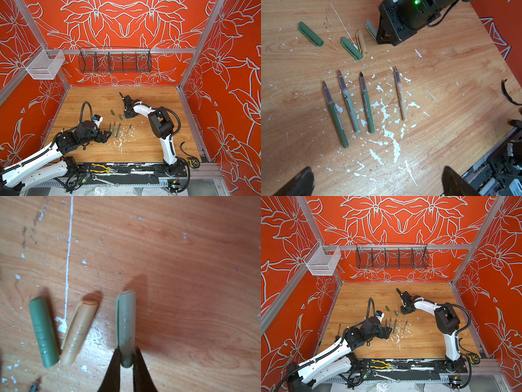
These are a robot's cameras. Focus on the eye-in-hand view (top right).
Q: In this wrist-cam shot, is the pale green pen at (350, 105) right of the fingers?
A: nope
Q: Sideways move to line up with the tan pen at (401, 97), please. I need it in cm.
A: 6 centimetres to the right
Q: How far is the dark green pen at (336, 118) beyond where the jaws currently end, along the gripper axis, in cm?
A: around 14 centimetres
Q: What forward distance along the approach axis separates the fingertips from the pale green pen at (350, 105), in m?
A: around 0.16 metres
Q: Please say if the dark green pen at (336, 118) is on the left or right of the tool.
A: left
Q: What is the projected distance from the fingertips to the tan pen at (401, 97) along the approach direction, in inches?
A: around 8 inches
